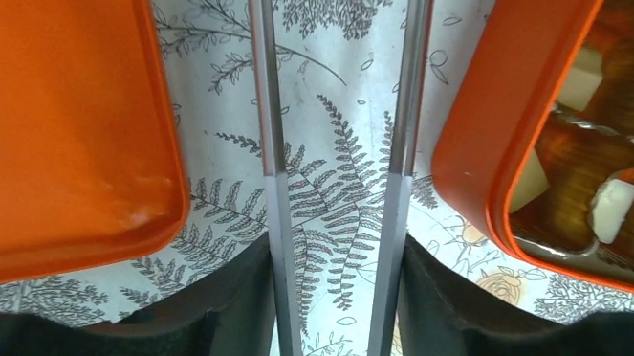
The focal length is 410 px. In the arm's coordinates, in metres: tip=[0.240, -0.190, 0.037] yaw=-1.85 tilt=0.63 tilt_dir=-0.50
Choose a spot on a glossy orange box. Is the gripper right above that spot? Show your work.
Glossy orange box: pixel (62, 190)
Where the gripper would land: (327, 210)
Offset right in the image ≈ -0.105 m
Offset up in the image ≈ 0.013 m
Image right, in the arm's axes = (cos(yaw), sin(yaw)) = (cos(-1.85), sin(-1.85)) = (-0.276, -0.961)
Image up, in the arm's axes = (-sin(yaw), cos(yaw)) = (0.961, -0.276)
Move = offset right * image right + offset up * image up = -0.105 * (-0.276, -0.961) + 0.013 * (0.961, -0.276) = (0.041, 0.097) m
New position = tip + move = (0.240, -0.190) + (0.041, 0.097) = (0.281, -0.093) m
Distance to move = sqrt(0.041^2 + 0.097^2) = 0.105 m
Lined up (within 0.02 m)? 0.105 >= 0.02, so no
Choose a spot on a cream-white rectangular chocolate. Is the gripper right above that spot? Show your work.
Cream-white rectangular chocolate: pixel (582, 80)
Where the gripper would land: (327, 210)
Offset right in the image ≈ 0.093 m
Offset up in the image ≈ 0.055 m
Image right, in the arm's axes = (cos(yaw), sin(yaw)) = (cos(-1.85), sin(-1.85)) = (-0.276, -0.961)
Image up, in the arm's axes = (-sin(yaw), cos(yaw)) = (0.961, -0.276)
Move = offset right * image right + offset up * image up = 0.093 * (-0.276, -0.961) + 0.055 * (0.961, -0.276) = (0.027, -0.105) m
New position = tip + move = (0.240, -0.190) + (0.027, -0.105) = (0.267, -0.295) m
Distance to move = sqrt(0.027^2 + (-0.105)^2) = 0.108 m
Lined up (within 0.02 m)? 0.108 >= 0.02, so no
